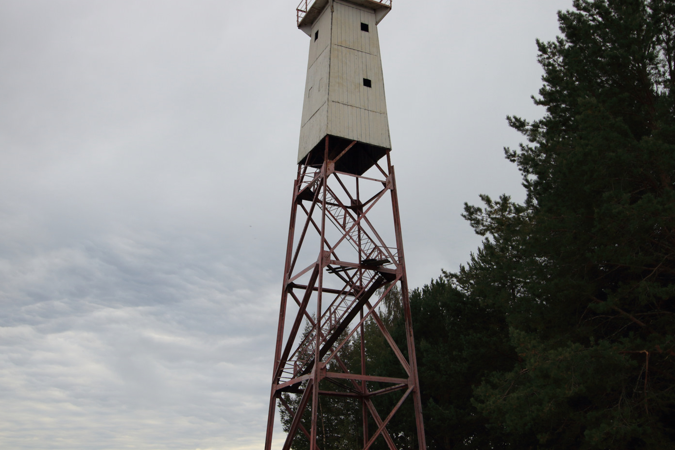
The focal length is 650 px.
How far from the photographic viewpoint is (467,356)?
21891 millimetres

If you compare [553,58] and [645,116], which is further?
[553,58]

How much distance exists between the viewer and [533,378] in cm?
1336

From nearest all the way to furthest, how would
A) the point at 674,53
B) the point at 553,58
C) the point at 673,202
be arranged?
1. the point at 673,202
2. the point at 674,53
3. the point at 553,58

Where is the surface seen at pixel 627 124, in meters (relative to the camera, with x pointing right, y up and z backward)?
(6.81, 2.37, -15.44)

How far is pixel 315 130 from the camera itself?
19625 mm

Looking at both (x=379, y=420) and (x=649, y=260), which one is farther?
(x=379, y=420)

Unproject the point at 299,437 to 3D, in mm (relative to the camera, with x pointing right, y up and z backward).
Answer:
(-1821, -10187, -30816)

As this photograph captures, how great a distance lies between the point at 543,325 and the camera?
51.9ft

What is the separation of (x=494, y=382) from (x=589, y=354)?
322cm

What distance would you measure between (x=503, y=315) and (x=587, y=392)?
9066 millimetres

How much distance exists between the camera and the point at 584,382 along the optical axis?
12.7 meters

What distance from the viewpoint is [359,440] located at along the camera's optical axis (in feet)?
97.1

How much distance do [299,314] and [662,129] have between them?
10319 mm

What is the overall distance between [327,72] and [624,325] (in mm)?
10912

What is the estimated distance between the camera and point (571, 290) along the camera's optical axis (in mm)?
14423

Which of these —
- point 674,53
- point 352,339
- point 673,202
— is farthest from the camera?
point 352,339

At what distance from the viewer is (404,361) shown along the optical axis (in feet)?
57.1

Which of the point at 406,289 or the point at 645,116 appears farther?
the point at 406,289

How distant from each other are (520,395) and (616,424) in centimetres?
184

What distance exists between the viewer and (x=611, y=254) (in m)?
13.6

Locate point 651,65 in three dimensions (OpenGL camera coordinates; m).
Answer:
(7.29, 3.69, -15.26)

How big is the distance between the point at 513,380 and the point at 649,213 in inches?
182
